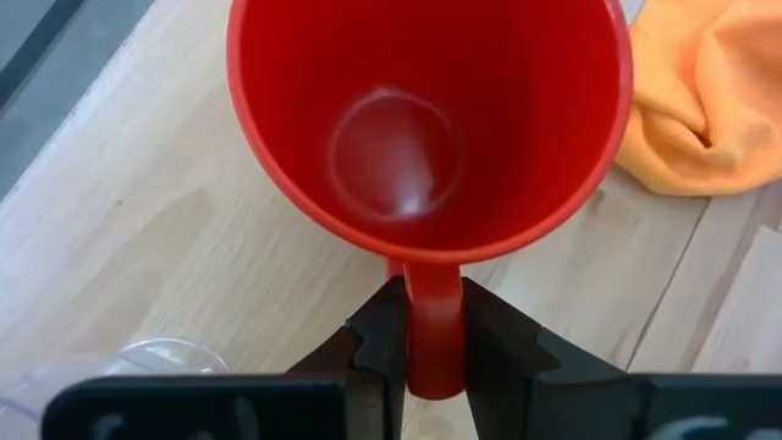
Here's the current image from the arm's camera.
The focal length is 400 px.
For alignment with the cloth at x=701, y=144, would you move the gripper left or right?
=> From what I can see, right.
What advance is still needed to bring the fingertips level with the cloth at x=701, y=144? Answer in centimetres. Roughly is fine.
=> Still 20 centimetres.
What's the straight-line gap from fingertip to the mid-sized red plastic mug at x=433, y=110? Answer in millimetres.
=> 73 millimetres in a straight line.
